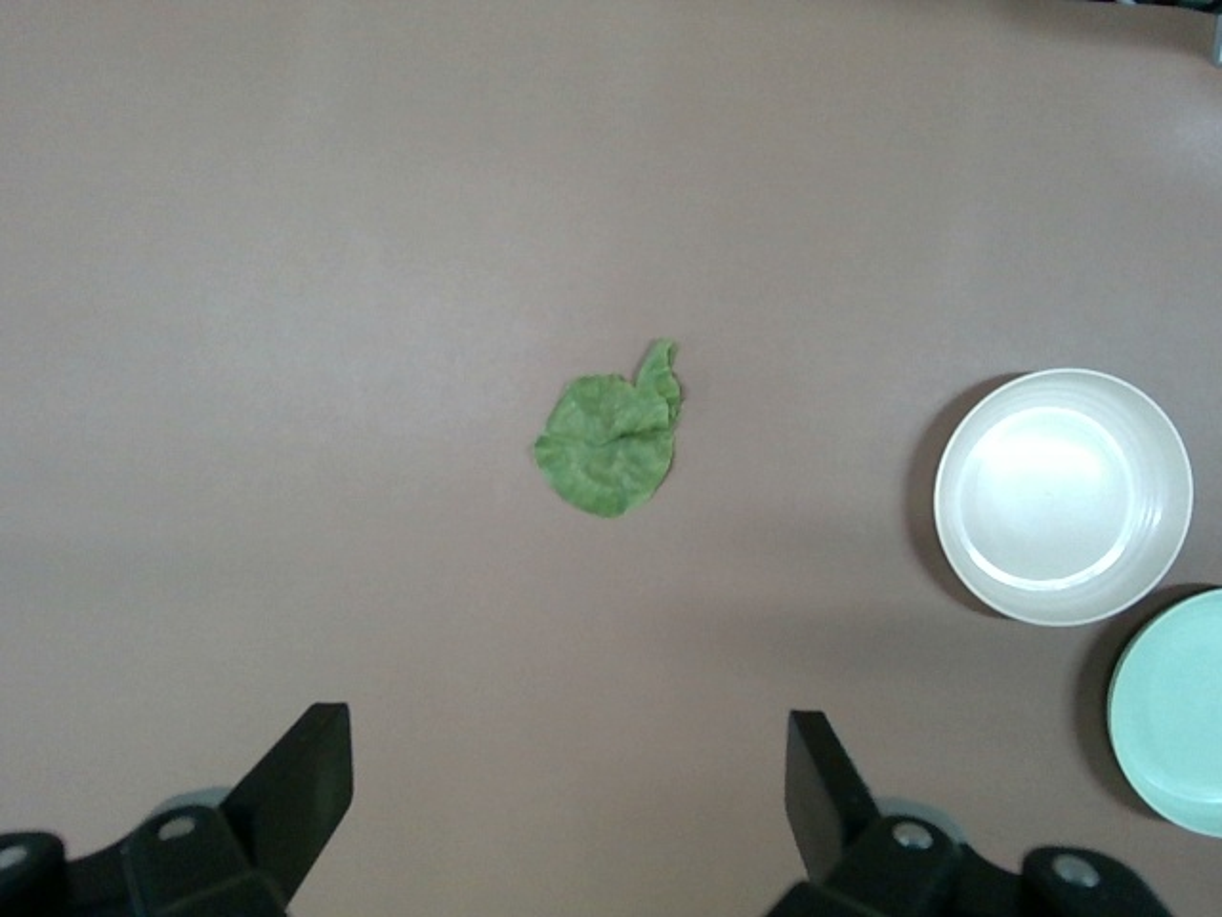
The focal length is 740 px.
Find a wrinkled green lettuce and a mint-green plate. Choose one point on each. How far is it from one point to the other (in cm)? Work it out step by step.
Wrinkled green lettuce: pixel (604, 449), depth ≈ 58.2 cm
Mint-green plate: pixel (1165, 705), depth ≈ 58.6 cm
Difference across the image ≈ 49.3 cm
Depth difference = 58.6 − 58.2 = 0.4 cm
Total distance = √(difference across the image² + depth difference²) = √(49.3² + 0.4²) = 49.3 cm
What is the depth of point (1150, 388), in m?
0.581
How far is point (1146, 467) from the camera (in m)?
0.576
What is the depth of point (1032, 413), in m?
0.576
